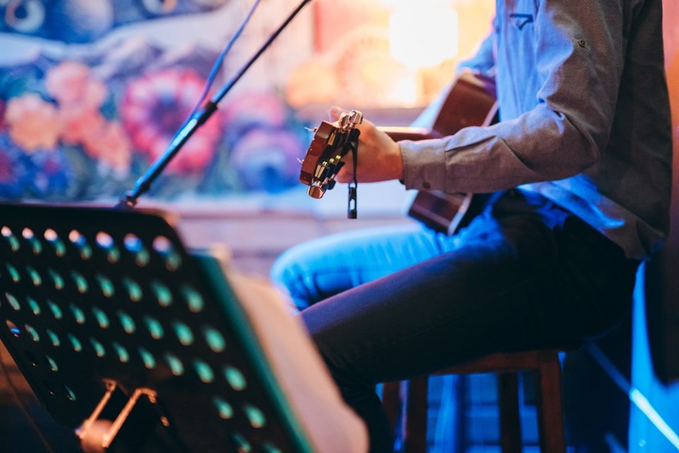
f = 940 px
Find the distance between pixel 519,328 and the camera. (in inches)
~45.7 in

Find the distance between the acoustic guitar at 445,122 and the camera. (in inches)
~55.1 in

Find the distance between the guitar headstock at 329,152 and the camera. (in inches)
~44.0 in

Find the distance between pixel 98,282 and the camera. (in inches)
~35.8 in

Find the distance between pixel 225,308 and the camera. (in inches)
~33.3 in

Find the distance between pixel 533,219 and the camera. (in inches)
~47.8 in

